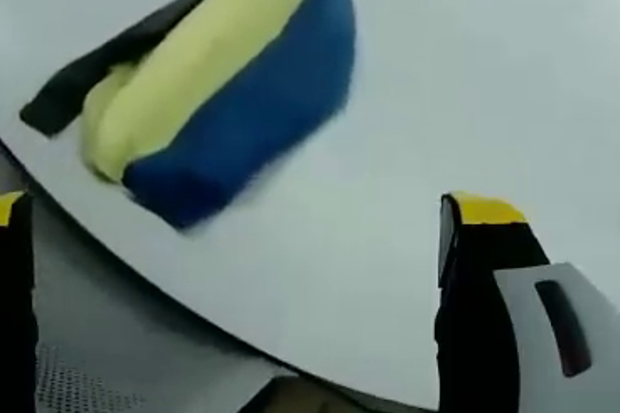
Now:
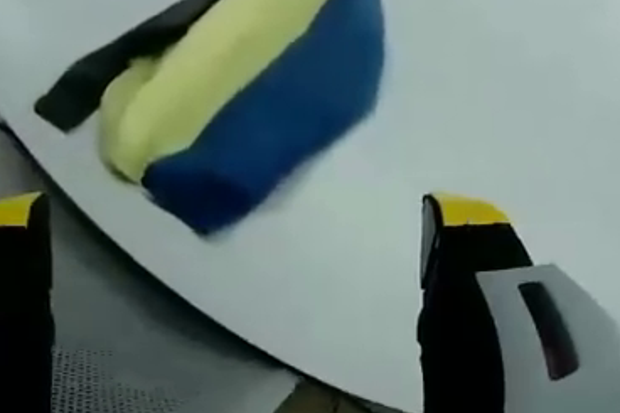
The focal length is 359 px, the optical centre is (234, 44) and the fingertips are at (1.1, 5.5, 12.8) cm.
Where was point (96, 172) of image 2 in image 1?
[79, 174]
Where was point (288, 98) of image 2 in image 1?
[262, 98]
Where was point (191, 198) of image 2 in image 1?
[169, 195]
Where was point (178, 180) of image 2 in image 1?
[156, 178]
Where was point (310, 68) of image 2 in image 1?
[284, 69]
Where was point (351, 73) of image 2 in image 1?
[323, 73]
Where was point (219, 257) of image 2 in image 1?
[197, 250]
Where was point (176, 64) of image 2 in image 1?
[152, 70]
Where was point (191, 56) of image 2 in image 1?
[166, 62]
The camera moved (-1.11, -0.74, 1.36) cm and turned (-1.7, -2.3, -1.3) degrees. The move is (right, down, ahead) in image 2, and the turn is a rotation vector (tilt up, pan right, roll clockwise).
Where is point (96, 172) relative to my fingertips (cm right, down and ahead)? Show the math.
Same point in image 1: (79, 174)
Lens distortion: too large to triangulate
Depth by eye ≈ 31.4 cm
Right of the camera ≈ -13.3 cm
Down from the camera ≈ 12.5 cm
From the fingertips = (right, down, depth) - fingertips = (-13.3, 12.5, 31.4) - (1.1, 5.5, 12.8) = (-14.4, 7.0, 18.6) cm
Is that point where the fingertips would close? no
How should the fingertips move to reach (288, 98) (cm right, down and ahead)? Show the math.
Same point in image 1: (262, 98)
Lens distortion: too large to triangulate
Depth by eye ≈ 31.6 cm
Right of the camera ≈ 4.9 cm
Down from the camera ≈ 4.9 cm
From the fingertips = (right, down, depth) - fingertips = (4.9, 4.9, 31.6) - (1.1, 5.5, 12.8) = (3.8, -0.6, 18.8) cm
Is that point where the fingertips would close? no
